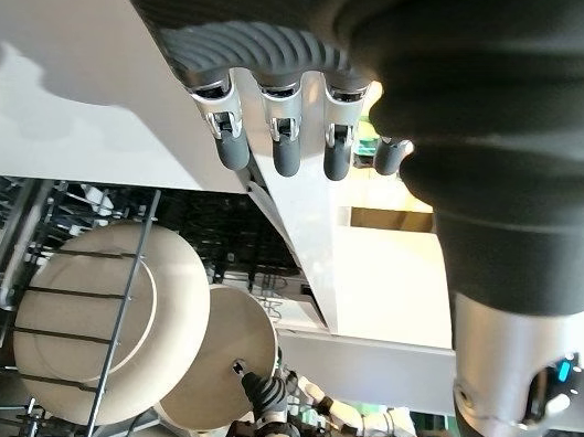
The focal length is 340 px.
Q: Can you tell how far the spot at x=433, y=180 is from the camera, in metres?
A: 0.070 m.
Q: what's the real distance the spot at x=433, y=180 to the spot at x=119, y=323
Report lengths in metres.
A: 0.303 m.
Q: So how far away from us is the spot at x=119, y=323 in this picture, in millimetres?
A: 297 mm.
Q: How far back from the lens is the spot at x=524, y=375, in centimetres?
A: 9.5 cm.
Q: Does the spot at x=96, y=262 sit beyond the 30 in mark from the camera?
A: No.
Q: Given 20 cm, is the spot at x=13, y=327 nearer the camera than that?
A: No.
